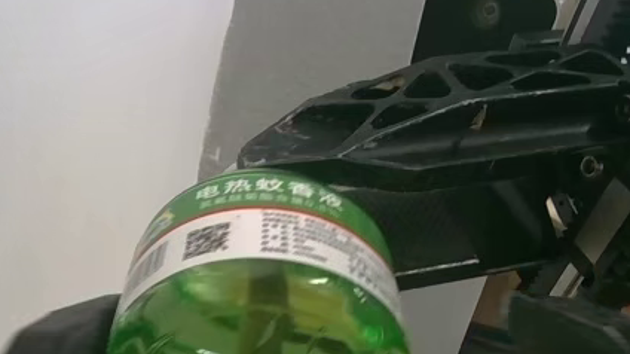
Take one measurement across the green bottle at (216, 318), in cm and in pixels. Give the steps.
Real span: about 4.0 cm
Opposite edges: (116, 318), (400, 318)
Span in the image = 400 - 116 = 284 px
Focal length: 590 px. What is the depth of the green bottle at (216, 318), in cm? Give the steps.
Depth = focal length * real span / span in the image = 590 * 4.0 / 284 = 8.3 cm
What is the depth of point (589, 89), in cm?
10.5
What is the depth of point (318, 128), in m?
0.108
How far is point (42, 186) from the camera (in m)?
0.297
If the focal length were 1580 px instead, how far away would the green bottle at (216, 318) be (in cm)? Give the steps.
Depth = focal length * real span / span in the image = 1580 * 4.0 / 284 = 22.3 cm
